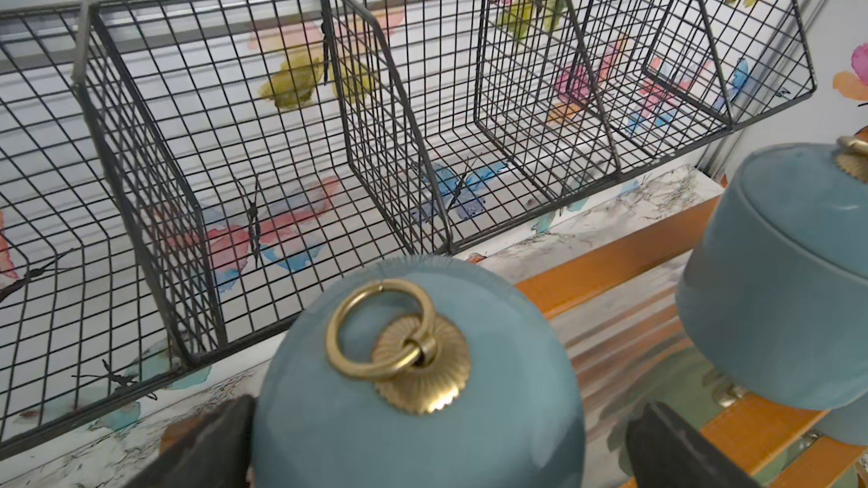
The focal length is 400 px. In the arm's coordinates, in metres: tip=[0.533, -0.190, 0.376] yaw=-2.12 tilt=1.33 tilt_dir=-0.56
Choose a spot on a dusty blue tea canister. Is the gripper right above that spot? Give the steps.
Dusty blue tea canister: pixel (846, 256)
Where the gripper would land: (440, 415)
Offset right in the image ≈ 0.127 m
Offset up in the image ≈ 0.043 m
Image right, in the arm's axes = (cos(yaw), sin(yaw)) = (cos(-2.12), sin(-2.12)) = (-0.522, -0.853)
Image up, in the arm's axes = (-sin(yaw), cos(yaw)) = (0.853, -0.522)
Move = offset right * image right + offset up * image up = 0.127 * (-0.522, -0.853) + 0.043 * (0.853, -0.522) = (-0.030, -0.131) m
New position = tip + move = (0.533, -0.190) + (-0.030, -0.131) = (0.503, -0.321) m
Distance to move = sqrt((-0.030)^2 + (-0.131)^2) = 0.134 m
Lined up (within 0.02 m)? 0.134 >= 0.02, so no
